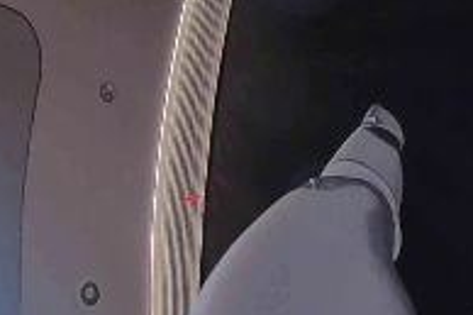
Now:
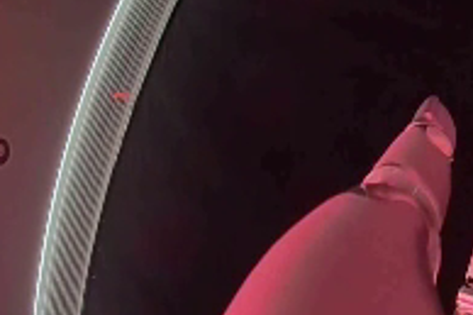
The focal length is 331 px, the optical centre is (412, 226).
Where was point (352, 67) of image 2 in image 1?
[401, 85]
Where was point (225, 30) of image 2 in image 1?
[268, 100]
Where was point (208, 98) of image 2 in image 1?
[270, 171]
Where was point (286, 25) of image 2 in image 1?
[324, 71]
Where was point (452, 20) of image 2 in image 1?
out of view
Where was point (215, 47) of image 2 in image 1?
[263, 120]
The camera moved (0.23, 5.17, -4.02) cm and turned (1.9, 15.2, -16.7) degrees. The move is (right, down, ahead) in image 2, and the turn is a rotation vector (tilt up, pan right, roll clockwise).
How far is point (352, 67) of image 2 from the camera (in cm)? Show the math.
Same point in image 1: (401, 85)
Lens distortion: too large to triangulate
Depth by eye ≈ 77.9 cm
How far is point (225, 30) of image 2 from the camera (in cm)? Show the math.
Same point in image 1: (268, 100)
Lens distortion: too large to triangulate
Depth by eye ≈ 91.6 cm
